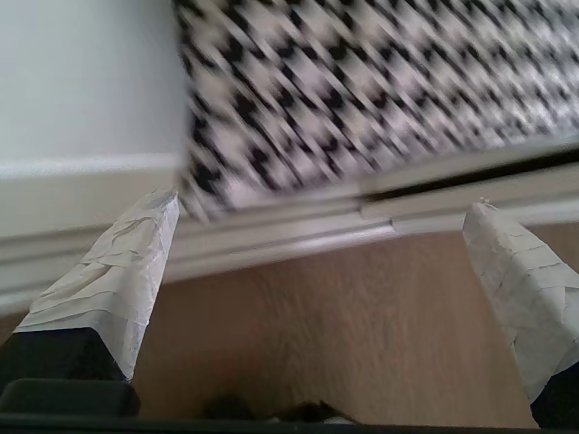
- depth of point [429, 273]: 106.0 centimetres
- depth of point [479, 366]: 116.5 centimetres
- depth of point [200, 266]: 68.7 centimetres
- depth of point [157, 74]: 23.1 centimetres
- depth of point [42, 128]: 19.7 centimetres
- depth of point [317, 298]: 89.2 centimetres
